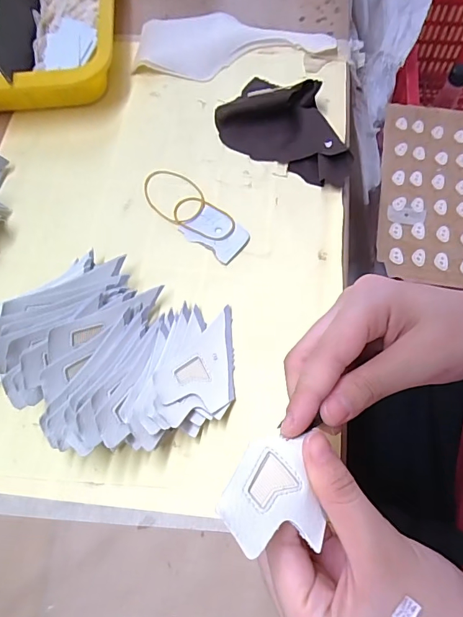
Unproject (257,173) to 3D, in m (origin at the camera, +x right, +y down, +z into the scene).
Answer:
(0.023, -0.117, 0.373)

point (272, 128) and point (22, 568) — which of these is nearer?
point (22, 568)

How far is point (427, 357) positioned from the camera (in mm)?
192

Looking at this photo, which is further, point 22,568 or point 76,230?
point 76,230

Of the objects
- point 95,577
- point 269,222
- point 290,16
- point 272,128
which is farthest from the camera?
point 290,16

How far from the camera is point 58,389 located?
0.266 m

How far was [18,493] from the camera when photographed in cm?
26.4

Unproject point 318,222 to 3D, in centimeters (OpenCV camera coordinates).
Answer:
(7.2, -6.9, 34.4)

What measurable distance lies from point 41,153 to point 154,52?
160mm

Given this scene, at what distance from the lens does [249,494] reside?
158mm

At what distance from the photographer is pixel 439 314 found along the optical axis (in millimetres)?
195

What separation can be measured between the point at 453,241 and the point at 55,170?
500 millimetres

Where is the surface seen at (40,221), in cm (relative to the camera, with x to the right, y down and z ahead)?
(-16.5, -7.4, 36.5)

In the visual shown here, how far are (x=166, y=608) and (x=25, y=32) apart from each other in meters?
0.506

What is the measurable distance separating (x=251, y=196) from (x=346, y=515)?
0.268m

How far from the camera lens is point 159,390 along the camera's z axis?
0.864ft

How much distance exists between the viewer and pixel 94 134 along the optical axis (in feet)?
1.298

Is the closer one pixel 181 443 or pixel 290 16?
pixel 181 443

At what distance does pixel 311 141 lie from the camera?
1.194 feet

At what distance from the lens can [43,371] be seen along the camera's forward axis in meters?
0.263

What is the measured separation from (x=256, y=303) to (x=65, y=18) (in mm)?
343

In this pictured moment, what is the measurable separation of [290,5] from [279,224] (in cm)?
29.6

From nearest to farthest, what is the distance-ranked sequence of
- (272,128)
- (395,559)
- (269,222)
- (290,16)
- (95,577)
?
(395,559)
(95,577)
(269,222)
(272,128)
(290,16)
